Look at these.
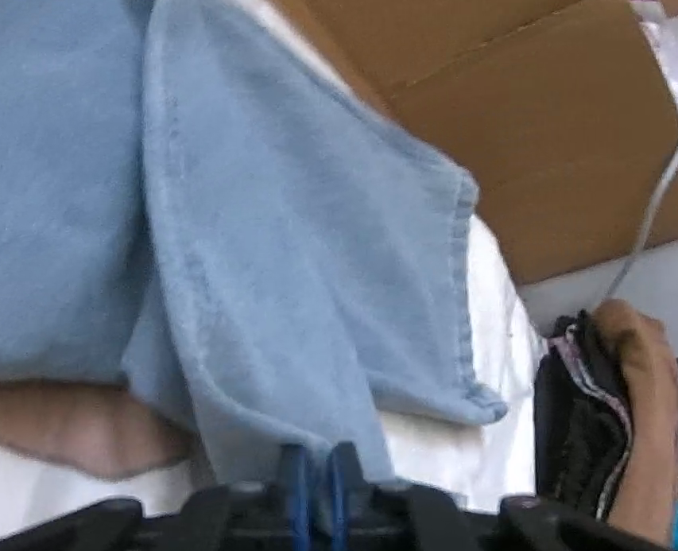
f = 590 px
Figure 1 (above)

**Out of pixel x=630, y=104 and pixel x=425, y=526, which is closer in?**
pixel x=425, y=526

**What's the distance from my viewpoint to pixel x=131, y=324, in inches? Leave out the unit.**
6.6

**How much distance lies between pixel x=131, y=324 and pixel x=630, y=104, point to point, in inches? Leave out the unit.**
16.2

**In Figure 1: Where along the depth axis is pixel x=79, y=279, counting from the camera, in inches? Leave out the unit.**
6.0

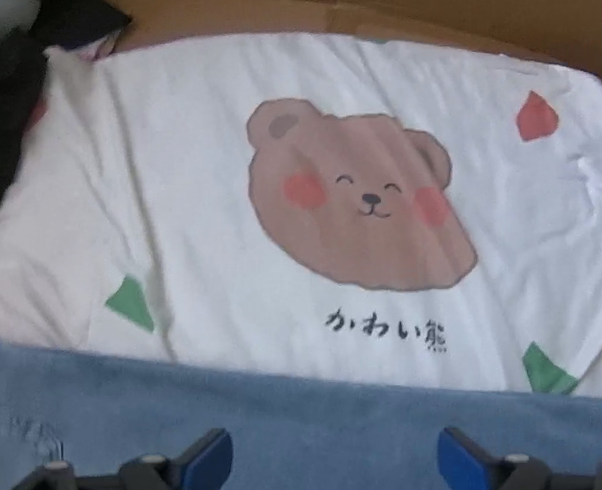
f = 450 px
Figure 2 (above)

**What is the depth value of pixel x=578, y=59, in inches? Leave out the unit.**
20.5

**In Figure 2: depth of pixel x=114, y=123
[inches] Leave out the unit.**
16.3

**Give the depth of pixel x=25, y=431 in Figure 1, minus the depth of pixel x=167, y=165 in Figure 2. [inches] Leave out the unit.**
-9.9

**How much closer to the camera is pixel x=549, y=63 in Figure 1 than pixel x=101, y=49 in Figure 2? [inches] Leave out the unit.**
2.5

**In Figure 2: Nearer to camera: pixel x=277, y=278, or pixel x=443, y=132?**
pixel x=277, y=278

